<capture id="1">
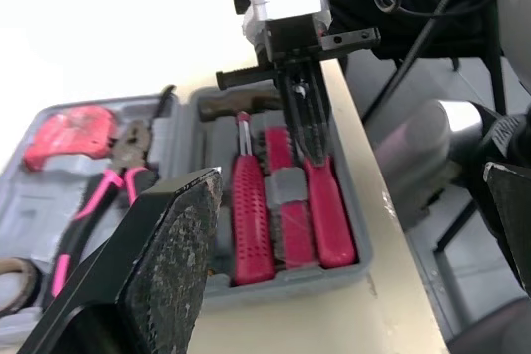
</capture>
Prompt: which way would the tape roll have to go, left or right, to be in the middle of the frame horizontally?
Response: Right.

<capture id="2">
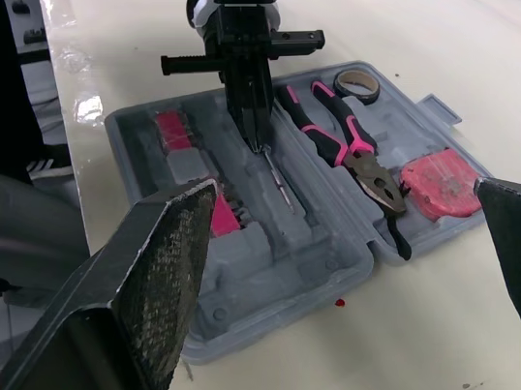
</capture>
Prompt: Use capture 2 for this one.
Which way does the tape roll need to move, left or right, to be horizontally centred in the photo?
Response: Left.

